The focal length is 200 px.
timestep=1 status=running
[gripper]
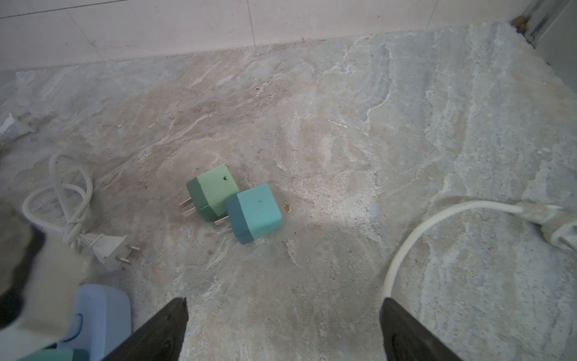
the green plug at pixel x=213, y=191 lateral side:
left
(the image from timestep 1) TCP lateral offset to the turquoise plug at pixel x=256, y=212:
left 17 mm
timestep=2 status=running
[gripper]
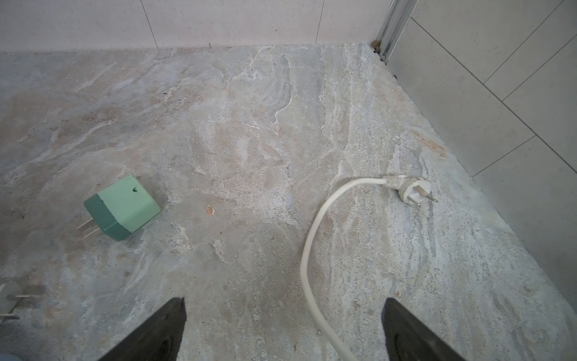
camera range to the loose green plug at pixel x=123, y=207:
182 mm
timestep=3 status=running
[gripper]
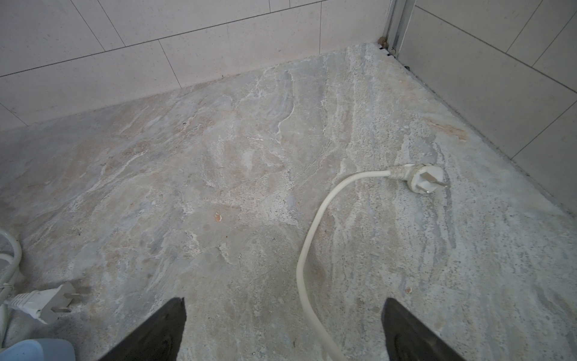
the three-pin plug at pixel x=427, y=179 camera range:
205 mm
